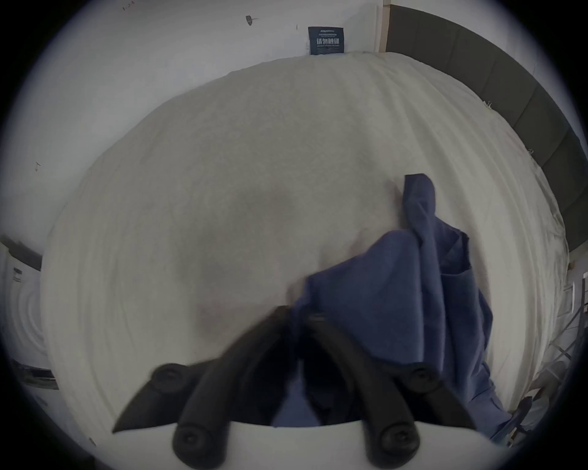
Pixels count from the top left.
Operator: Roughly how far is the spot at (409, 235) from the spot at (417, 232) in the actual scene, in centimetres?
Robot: 0.8 cm
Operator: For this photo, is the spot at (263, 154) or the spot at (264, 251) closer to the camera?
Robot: The spot at (264, 251)
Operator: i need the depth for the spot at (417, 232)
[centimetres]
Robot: 9.7 cm
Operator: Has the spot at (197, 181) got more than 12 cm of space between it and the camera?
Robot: Yes
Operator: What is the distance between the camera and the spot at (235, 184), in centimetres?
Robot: 14.9 cm
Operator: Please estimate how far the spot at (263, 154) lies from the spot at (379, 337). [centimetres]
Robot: 17.7 cm
